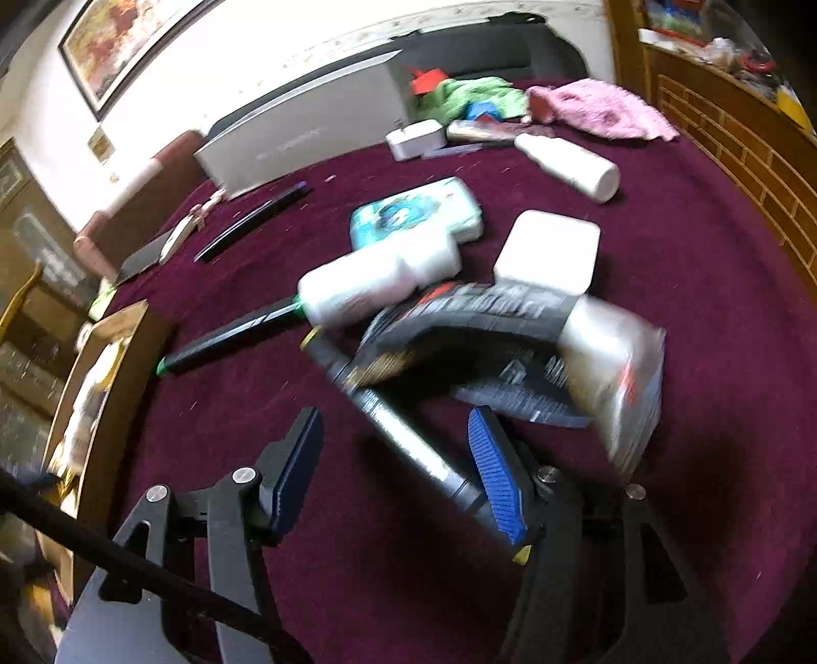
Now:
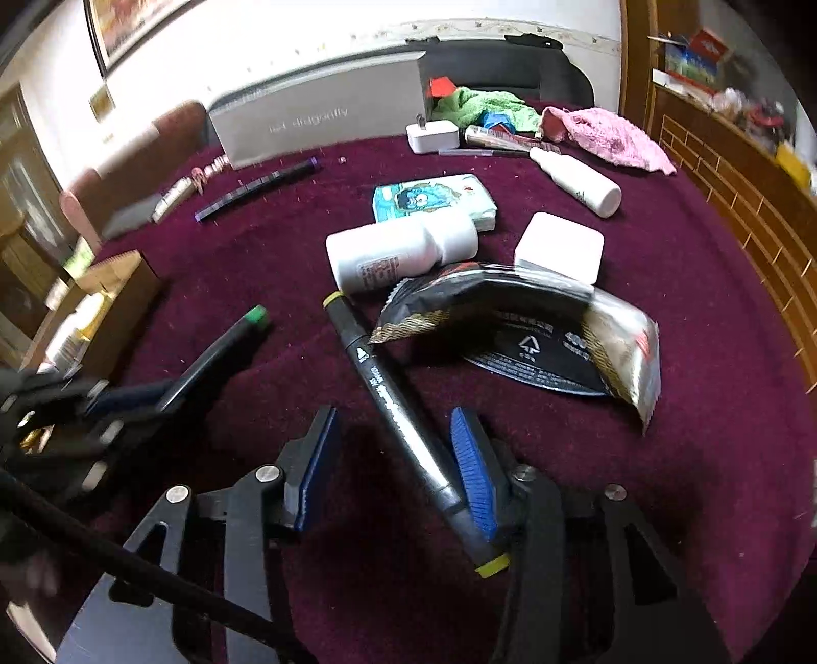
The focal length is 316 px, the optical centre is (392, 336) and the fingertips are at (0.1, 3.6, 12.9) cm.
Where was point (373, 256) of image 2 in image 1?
[347, 291]
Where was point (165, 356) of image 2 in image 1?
[177, 402]
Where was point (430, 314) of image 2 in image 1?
[397, 354]
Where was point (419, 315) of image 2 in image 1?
[389, 354]
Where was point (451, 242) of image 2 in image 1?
[428, 263]
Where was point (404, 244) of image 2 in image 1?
[376, 274]
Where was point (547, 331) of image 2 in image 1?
[528, 356]
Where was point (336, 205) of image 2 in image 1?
[323, 231]
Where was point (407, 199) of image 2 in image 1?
[386, 218]
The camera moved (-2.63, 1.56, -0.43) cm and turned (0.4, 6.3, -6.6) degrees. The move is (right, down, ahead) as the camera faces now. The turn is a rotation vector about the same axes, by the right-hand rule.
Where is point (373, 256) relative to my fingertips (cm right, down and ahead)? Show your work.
In image 1: (347, 291)
Lens distortion: small
With the camera's turn undone = (347, 291) rotated by (-0.4, -6.3, 6.6) degrees = (317, 285)
Parallax in x = 317 - 373 = -56 px
Pixels from centre = 317 - 392 = -75 px
Depth = (focal length * move right - pixels from centre * move ahead) / parallax = (316 * (-2.63) - (-75) * (-0.43)) / (-56) = (-831.08 - 32.25) / (-56) = -863.33 / (-56) = 15.4 cm
Right of the camera = (x - centre x) * depth / focal length = (373 - 392) * 15.4 / 316 = -0.9 cm
Down from the camera = (y - centre y) * depth / focal length = (256 - 336) * 15.4 / 316 = -3.9 cm
From the fingertips = (right, down, depth) - fingertips = (-0.9, -3.9, 15.4) - (0.1, 3.6, 12.9) = (-1.0, -7.5, 2.5) cm
If I closed now, would that point be between the fingertips? no
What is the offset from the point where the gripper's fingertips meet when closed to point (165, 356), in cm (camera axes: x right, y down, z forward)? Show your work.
In image 1: (177, 402)
Lens distortion: too large to triangulate
Depth by eye ≈ 17.4 cm
Right of the camera ≈ -15.5 cm
Down from the camera ≈ 1.4 cm
From the fingertips = (right, down, depth) - fingertips = (-15.5, 1.4, 17.4) - (0.1, 3.6, 12.9) = (-15.6, -2.2, 4.5) cm
If I closed now, would that point be between the fingertips? no
